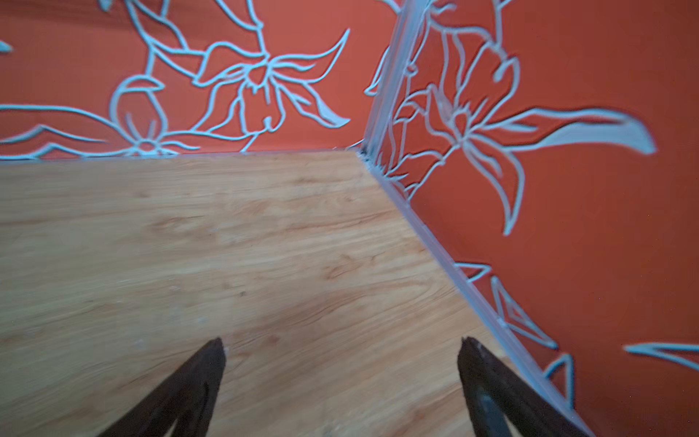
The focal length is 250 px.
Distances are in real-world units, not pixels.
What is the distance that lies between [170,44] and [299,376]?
0.46m

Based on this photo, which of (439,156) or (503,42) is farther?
(439,156)

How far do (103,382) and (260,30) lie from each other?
45.9 centimetres

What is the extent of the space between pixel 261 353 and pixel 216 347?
0.601 feet

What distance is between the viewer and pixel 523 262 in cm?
35.3

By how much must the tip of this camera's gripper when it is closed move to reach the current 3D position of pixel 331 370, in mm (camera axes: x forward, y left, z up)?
(156, 9, -102)

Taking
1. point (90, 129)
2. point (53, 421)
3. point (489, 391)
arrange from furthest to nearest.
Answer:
point (90, 129) > point (53, 421) > point (489, 391)

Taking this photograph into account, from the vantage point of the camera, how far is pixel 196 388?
0.08 m

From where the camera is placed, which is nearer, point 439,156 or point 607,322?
point 607,322

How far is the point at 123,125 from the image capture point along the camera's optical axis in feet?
1.32

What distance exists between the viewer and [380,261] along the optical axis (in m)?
0.36

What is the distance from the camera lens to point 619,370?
278 millimetres

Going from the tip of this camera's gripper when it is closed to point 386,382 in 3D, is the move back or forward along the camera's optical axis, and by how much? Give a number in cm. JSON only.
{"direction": "forward", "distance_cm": 15.8}

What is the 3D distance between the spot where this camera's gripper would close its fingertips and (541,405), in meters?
0.06

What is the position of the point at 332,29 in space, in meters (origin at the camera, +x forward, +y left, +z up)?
(0.439, 0.016, 0.305)

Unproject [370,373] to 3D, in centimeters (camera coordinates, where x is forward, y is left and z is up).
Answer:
(25.6, -3.0, -15.8)

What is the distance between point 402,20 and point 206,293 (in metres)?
0.54

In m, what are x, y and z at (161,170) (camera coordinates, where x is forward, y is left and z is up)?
(0.397, 0.292, 0.062)

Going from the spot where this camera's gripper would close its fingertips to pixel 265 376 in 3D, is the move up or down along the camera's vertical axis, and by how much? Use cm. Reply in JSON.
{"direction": "down", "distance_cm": 9.8}

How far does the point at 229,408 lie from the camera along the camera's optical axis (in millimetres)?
213

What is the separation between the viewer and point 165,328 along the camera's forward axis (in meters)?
0.24

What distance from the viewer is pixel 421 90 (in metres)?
0.48

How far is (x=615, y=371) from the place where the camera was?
11.09 inches

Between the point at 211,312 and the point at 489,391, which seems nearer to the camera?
the point at 489,391

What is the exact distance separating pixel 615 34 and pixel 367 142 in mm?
430

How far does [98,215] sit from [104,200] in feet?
0.09

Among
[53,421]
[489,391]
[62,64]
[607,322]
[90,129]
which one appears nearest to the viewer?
[489,391]
